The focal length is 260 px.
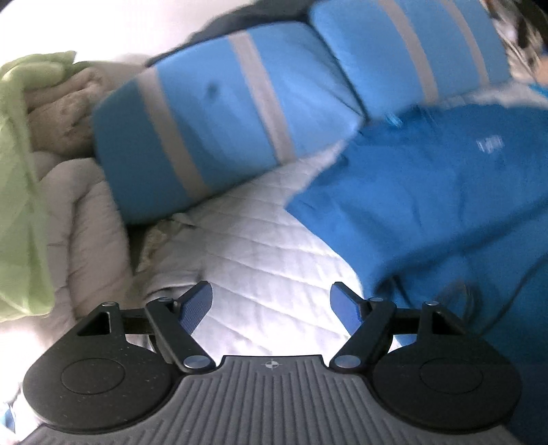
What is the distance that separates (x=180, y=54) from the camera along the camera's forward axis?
0.418 metres

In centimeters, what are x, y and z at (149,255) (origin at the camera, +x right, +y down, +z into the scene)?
(-23.3, 5.1, 44.4)

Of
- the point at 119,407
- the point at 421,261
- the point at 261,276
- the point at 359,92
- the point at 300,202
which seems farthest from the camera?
the point at 359,92

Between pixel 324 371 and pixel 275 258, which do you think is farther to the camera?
pixel 275 258

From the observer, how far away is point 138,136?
436 mm

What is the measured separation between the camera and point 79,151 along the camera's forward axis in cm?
43.1

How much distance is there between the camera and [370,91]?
0.470m

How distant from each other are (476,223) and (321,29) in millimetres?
503

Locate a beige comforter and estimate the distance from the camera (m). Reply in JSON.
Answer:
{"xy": [86, 219], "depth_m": 0.367}

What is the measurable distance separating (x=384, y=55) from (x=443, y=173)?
0.327 m

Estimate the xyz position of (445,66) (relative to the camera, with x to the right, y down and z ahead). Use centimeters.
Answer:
(41.8, -38.9, 41.1)

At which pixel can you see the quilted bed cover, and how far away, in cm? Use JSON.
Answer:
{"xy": [260, 253], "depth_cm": 36.3}

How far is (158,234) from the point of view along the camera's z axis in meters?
0.478

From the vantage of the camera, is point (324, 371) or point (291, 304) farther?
point (291, 304)

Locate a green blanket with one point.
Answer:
(21, 205)

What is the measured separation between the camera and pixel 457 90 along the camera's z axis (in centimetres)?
43.8

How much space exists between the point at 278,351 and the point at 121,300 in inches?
11.26

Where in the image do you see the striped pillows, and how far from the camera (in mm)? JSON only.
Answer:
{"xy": [219, 137], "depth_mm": 463}

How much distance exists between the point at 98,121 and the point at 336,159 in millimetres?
509

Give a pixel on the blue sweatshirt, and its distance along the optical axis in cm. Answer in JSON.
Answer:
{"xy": [428, 205], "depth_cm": 25.9}

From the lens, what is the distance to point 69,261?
0.317m

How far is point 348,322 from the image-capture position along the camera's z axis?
107 mm
